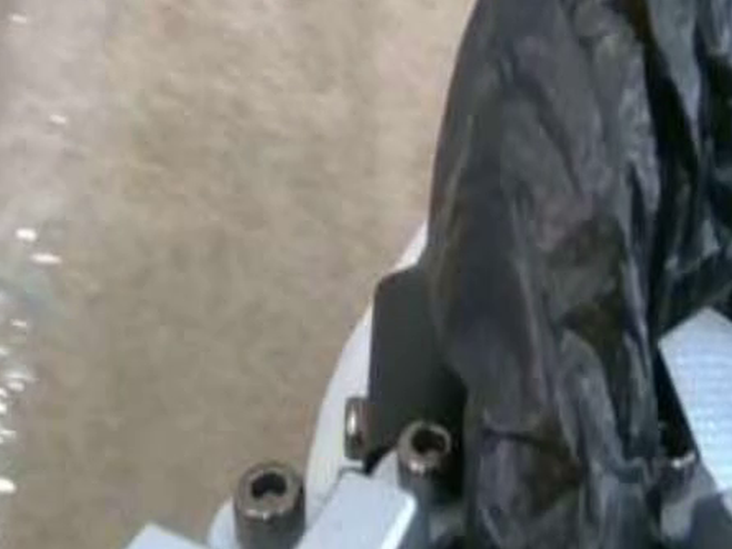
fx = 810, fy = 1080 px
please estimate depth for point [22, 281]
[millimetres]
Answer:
400 millimetres
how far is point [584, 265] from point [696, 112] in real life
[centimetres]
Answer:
2 centimetres
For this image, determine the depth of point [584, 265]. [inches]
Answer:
4 inches
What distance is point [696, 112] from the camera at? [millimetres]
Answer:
94 millimetres
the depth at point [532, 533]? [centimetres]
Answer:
9 centimetres
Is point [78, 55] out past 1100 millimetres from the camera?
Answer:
nope
